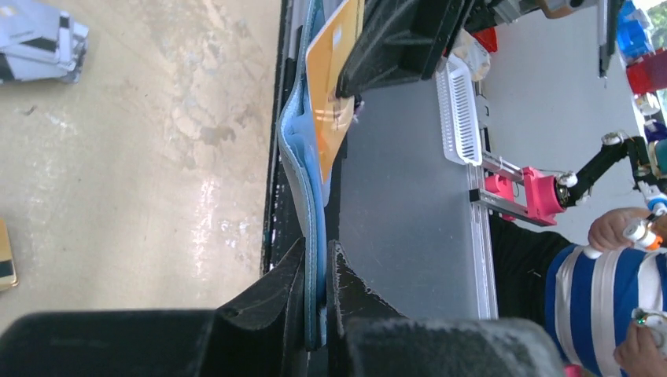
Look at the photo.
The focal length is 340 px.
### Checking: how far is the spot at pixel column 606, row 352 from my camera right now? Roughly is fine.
804mm

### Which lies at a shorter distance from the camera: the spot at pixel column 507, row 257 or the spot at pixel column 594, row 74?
the spot at pixel column 507, row 257

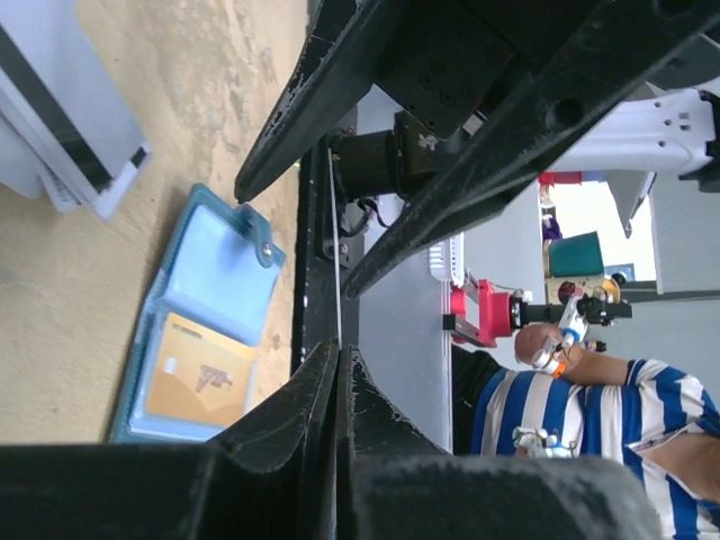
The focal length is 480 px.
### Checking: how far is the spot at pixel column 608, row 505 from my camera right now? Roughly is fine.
31mm

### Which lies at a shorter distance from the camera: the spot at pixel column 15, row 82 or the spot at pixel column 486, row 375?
the spot at pixel column 15, row 82

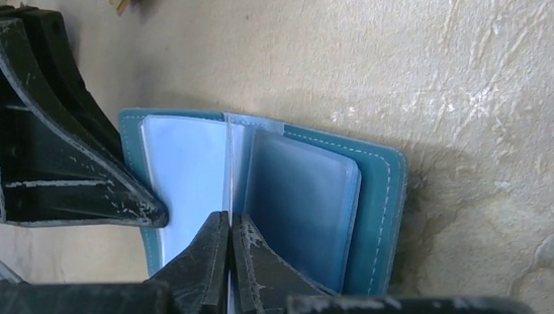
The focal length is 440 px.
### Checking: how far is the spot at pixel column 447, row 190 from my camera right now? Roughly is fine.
134mm

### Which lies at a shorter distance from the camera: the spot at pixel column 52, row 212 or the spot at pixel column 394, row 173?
the spot at pixel column 394, row 173

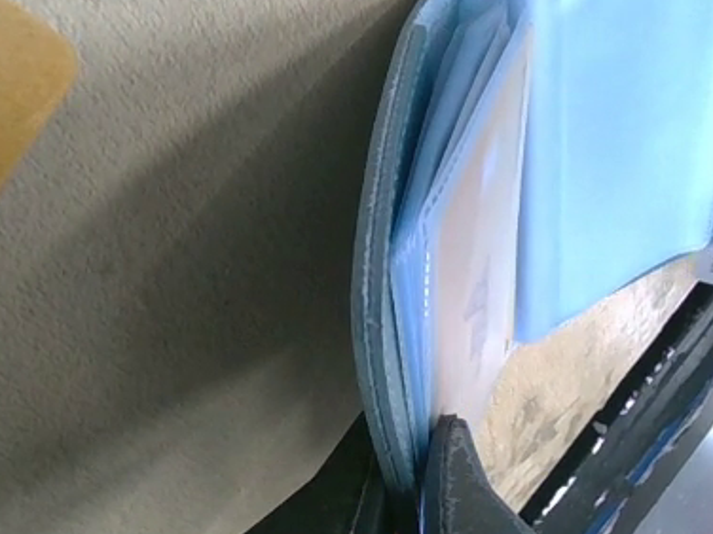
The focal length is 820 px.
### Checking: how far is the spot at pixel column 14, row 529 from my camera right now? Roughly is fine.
130mm

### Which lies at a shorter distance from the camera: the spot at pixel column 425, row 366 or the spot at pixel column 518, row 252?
the spot at pixel column 425, row 366

